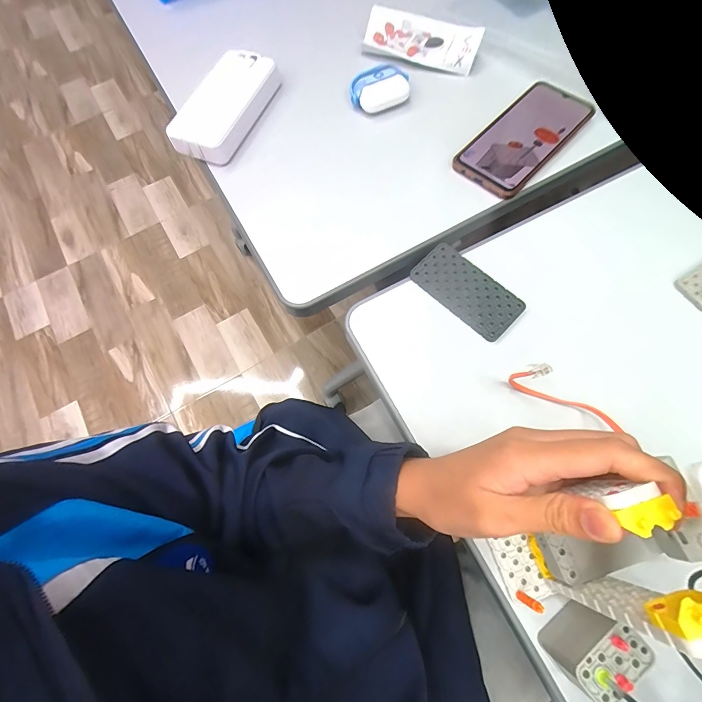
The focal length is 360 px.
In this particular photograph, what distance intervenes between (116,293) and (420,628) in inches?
43.50

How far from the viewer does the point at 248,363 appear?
982 mm

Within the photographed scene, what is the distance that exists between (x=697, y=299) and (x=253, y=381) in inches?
34.43

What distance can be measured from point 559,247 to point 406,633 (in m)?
0.39

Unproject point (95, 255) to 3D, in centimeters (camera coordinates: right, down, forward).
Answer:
(-77.9, -29.1, 110.7)

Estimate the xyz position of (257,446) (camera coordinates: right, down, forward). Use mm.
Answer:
(-94, 96, 365)

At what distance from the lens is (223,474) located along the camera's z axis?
12.76 inches

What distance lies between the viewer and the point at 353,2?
65.2 centimetres

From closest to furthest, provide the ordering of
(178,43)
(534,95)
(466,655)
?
1. (466,655)
2. (534,95)
3. (178,43)

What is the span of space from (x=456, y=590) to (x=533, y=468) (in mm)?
256

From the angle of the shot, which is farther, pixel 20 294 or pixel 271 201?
pixel 20 294

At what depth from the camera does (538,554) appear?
0.25m

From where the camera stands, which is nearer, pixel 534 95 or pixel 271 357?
pixel 534 95

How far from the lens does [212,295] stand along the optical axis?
104.0 centimetres

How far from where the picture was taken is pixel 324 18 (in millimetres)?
664

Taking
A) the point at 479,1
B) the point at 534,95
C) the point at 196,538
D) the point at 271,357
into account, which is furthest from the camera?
the point at 271,357

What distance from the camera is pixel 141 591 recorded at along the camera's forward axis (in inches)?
7.15

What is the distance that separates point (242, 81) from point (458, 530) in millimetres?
477

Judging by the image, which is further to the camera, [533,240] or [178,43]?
[178,43]

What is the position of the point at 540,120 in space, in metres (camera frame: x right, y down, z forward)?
(0.201, -0.244, 0.386)

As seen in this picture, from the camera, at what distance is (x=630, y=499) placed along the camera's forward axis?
15.7 centimetres

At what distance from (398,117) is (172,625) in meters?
0.51

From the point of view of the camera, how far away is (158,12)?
1.699ft
